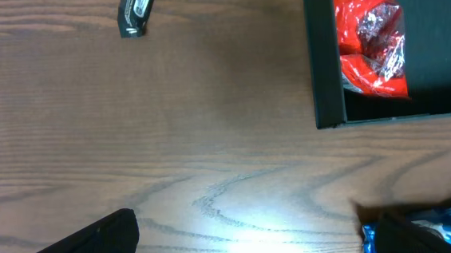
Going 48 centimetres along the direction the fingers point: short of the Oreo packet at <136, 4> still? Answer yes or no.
No

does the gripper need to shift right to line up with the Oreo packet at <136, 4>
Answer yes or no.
No

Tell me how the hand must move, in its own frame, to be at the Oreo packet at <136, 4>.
12.8 centimetres to the left, 7.5 centimetres up, 24.2 centimetres forward

